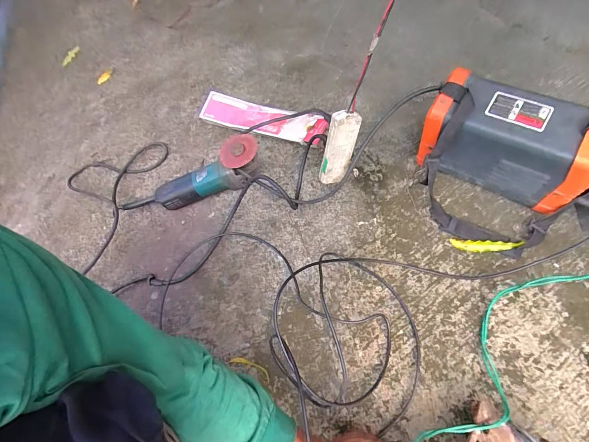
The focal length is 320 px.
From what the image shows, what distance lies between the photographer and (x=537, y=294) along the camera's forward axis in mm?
532

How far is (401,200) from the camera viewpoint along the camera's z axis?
636 millimetres

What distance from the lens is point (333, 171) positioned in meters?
0.604

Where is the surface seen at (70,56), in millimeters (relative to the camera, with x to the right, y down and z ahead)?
(-866, -638, 1243)

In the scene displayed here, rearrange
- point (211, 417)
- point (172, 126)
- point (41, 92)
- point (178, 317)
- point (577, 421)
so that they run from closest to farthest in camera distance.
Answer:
1. point (211, 417)
2. point (577, 421)
3. point (178, 317)
4. point (172, 126)
5. point (41, 92)

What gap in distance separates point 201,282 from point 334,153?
0.377m

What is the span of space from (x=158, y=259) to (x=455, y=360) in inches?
24.22

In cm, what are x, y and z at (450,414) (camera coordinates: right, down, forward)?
(23.6, 29.3, 48.7)

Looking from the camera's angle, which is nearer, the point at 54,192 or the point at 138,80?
the point at 54,192

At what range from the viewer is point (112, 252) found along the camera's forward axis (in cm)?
76.8

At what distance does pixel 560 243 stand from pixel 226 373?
58.6cm

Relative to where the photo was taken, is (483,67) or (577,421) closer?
(577,421)

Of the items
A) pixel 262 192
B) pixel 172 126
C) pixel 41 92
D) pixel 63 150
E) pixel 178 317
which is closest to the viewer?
pixel 178 317

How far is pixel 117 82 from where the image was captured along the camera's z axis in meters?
1.061

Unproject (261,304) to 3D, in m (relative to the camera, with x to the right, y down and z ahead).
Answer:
(-0.063, 0.161, 0.616)

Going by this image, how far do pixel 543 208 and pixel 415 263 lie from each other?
0.784ft

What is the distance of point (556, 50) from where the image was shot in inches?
29.08

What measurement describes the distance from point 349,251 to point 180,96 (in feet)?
2.195

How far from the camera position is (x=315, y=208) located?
26.84 inches

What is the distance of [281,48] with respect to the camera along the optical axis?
909 millimetres

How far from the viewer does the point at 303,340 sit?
1.867ft

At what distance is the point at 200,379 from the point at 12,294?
0.238m

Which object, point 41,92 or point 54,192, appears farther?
point 41,92
